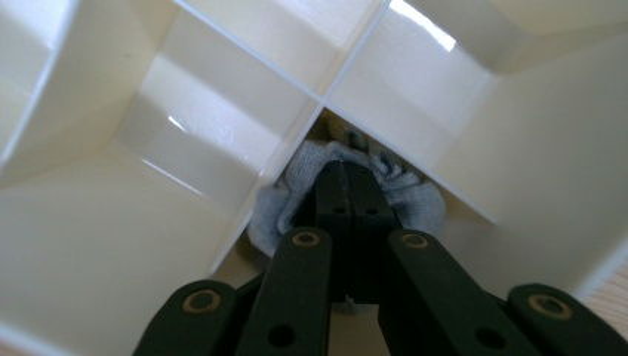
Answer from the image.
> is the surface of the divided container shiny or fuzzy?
it's shiny, with bright reflections on it.
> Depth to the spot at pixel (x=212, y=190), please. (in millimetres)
130
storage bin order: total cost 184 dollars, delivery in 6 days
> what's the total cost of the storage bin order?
the total cost is 184 dollars.
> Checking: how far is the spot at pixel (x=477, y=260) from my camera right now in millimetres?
86
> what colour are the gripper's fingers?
the gripper's fingers are black.
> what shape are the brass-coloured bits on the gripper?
they're round, like little rings.
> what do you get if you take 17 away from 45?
28
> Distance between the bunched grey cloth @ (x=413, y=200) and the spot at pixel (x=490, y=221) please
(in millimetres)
22
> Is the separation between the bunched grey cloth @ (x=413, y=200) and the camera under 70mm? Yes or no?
no
